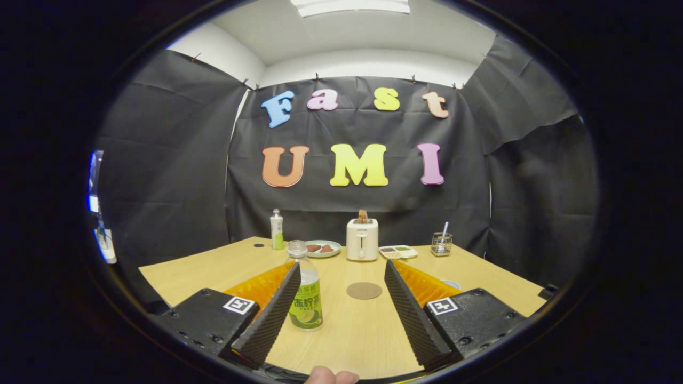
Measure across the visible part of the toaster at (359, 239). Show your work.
Real size ≈ 11.9 cm
Opposite edges: (346, 239), (378, 239)
Size in pixels = 378 − 346 = 32 px
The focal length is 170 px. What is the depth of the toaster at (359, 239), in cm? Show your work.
Distance from the camera = focal length × real size ÷ size in pixels = 170 × 11.9 ÷ 32 = 63.2 cm
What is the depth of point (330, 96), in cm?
101.7
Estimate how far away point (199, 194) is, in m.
0.714
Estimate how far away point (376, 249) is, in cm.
62.8
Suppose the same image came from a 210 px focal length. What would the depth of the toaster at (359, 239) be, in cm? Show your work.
Distance from the camera = focal length × real size ÷ size in pixels = 210 × 11.9 ÷ 32 = 78.1 cm
